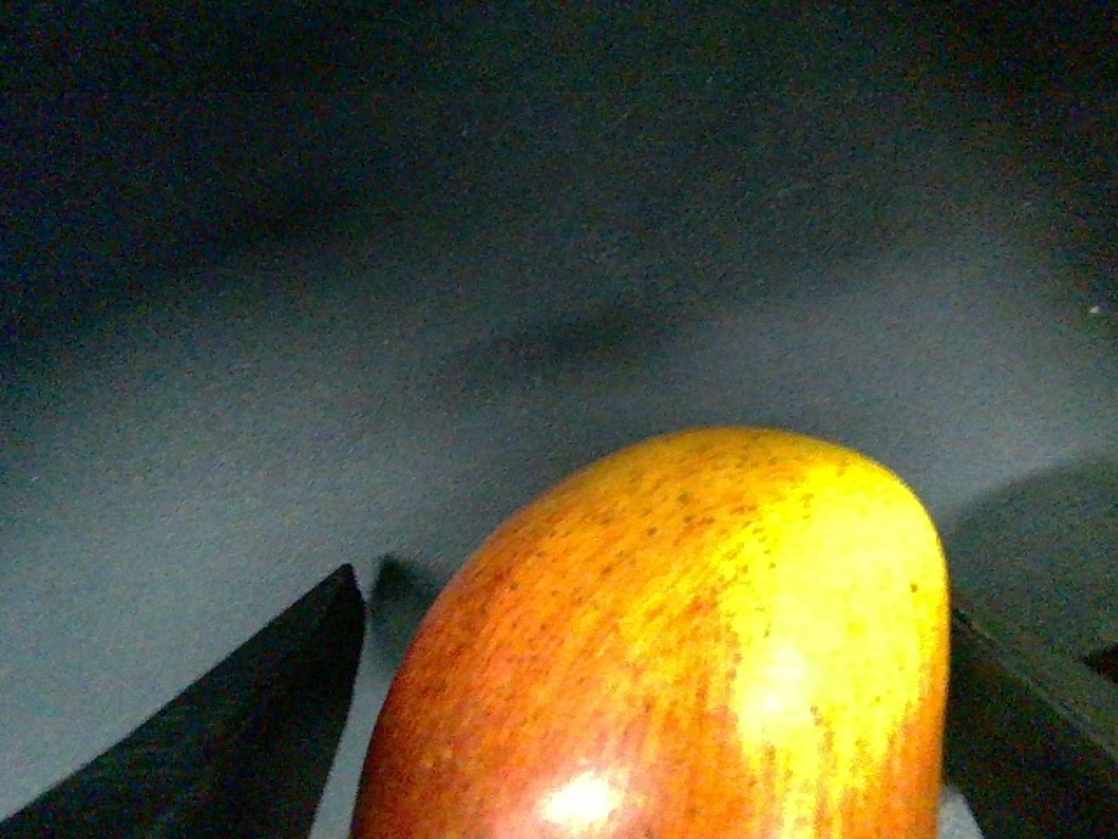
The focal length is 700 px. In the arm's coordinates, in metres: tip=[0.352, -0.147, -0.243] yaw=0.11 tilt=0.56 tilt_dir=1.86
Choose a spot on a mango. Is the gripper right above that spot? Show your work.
Mango: at (680, 647)
Where the gripper would land: (614, 583)
Offset right in the image ≈ 0.007 m
Offset up in the image ≈ 0.002 m
Image right, in the arm's axes = (cos(yaw), sin(yaw)) = (cos(0.11), sin(0.11)) = (0.994, 0.110)
Image up, in the arm's axes = (-sin(yaw), cos(yaw)) = (-0.110, 0.994)
Move = offset right × image right + offset up × image up = 0.007 × (0.994, 0.110) + 0.002 × (-0.110, 0.994) = (0.007, 0.003) m
Target = tip + move = (0.352, -0.147) + (0.007, 0.003) = (0.359, -0.144) m
Length of the move = √(0.007² + 0.003²) = 0.008 m
Lined up (within 0.02 m)? 0.008 < 0.02, so yes
